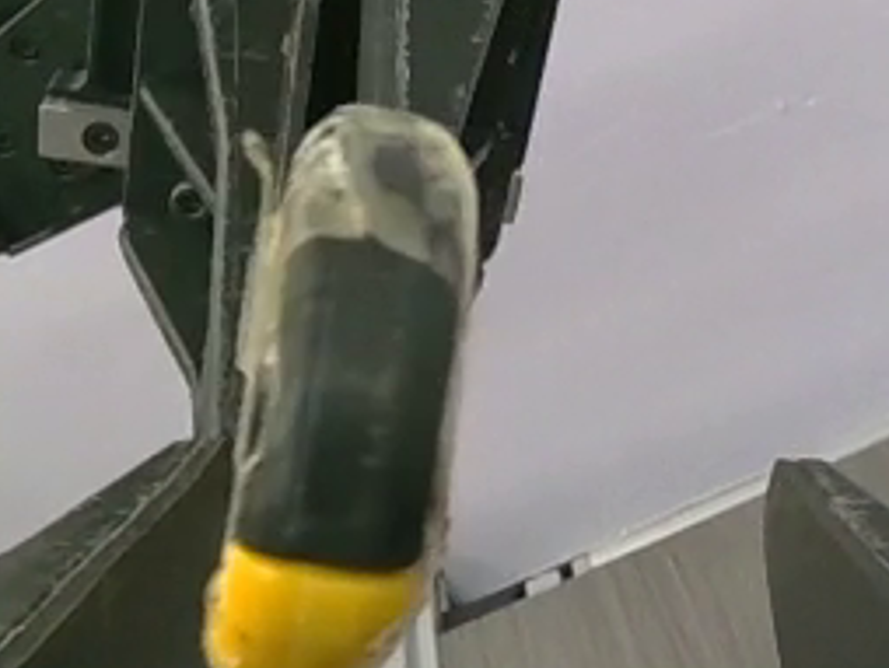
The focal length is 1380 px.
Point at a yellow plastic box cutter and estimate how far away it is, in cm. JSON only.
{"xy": [362, 285], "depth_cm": 8.8}
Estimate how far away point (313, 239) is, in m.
0.089
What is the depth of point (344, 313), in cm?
8.7
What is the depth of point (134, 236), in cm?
20.8
